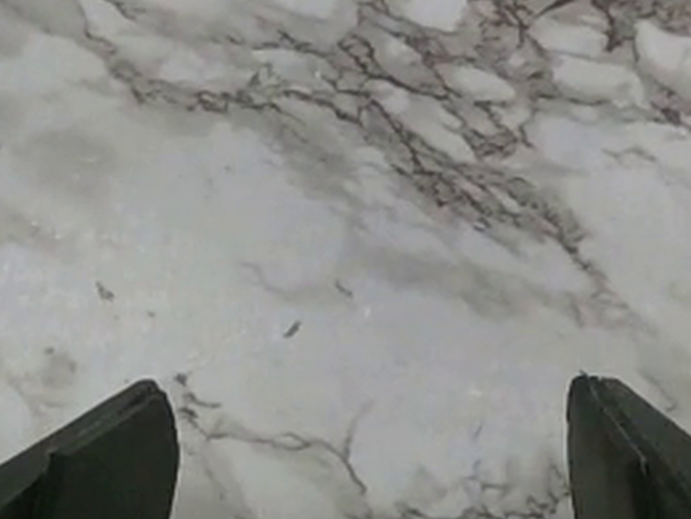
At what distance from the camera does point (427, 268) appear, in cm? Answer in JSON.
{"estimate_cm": 32}
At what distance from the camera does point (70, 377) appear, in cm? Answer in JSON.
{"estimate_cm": 30}
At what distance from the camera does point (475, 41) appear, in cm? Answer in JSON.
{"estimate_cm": 34}
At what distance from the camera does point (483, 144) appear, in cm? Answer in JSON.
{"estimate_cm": 33}
